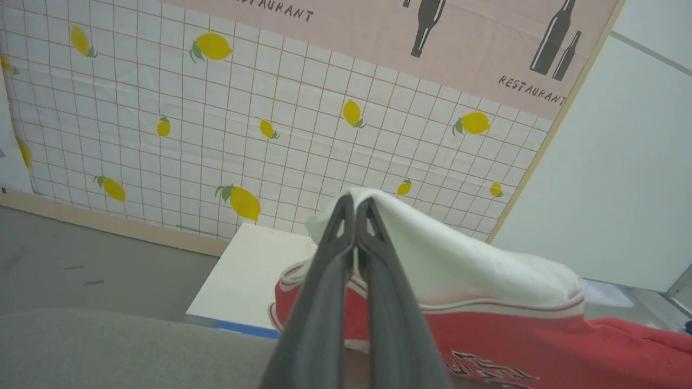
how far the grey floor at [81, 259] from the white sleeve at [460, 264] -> 914 mm
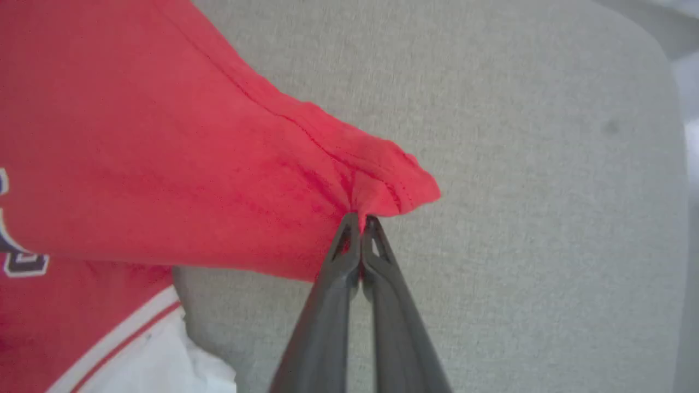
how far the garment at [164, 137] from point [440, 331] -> 212 mm
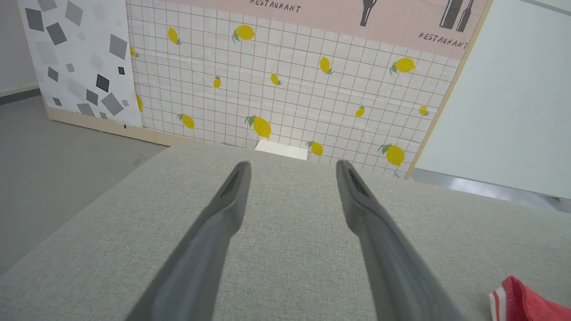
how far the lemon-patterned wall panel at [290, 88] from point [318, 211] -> 655 mm
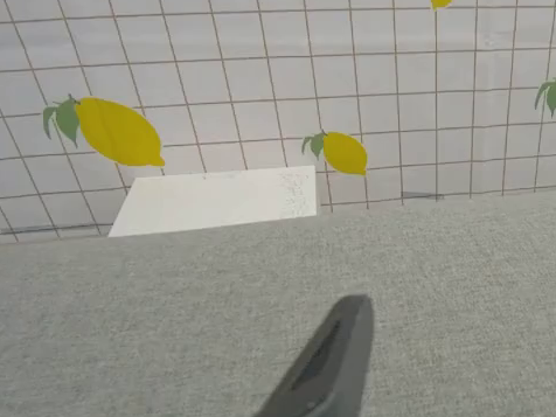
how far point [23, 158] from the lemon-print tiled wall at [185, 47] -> 243 mm
